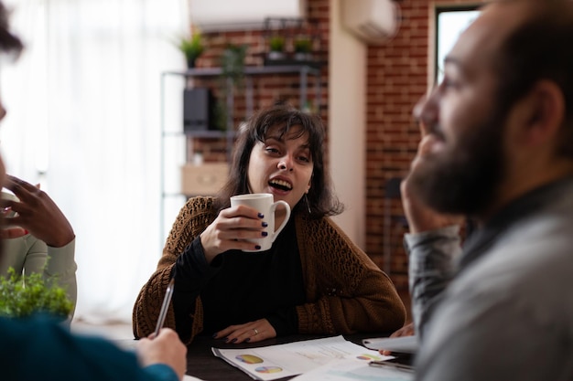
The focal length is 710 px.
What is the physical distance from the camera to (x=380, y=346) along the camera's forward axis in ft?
4.47

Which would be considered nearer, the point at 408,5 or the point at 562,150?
the point at 562,150

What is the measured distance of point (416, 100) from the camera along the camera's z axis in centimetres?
638

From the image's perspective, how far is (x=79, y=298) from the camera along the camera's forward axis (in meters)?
5.31

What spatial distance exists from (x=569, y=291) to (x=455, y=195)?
0.67ft

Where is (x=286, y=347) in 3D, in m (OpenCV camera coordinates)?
(0.00, 0.34, 1.52)

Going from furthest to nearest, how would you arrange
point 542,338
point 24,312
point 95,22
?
point 95,22
point 24,312
point 542,338

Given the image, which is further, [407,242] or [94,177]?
[94,177]

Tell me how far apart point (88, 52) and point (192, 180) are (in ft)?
4.22

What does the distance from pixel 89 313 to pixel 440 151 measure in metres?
4.75

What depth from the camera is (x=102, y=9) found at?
17.2ft

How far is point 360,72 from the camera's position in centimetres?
633

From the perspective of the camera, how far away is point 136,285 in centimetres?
524

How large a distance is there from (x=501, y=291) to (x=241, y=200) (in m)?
0.87

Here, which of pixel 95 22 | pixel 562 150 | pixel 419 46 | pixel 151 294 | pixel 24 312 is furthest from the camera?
pixel 419 46

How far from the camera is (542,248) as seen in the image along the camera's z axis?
71 cm

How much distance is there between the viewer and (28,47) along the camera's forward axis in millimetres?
1021

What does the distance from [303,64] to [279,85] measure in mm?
354

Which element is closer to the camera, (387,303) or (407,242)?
(407,242)

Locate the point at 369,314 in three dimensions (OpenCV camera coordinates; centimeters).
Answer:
(21, 31, 175)

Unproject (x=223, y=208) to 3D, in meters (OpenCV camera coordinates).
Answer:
(-0.17, 0.05, 1.94)

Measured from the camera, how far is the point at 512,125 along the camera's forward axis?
0.80 meters

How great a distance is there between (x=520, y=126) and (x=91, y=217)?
479 centimetres
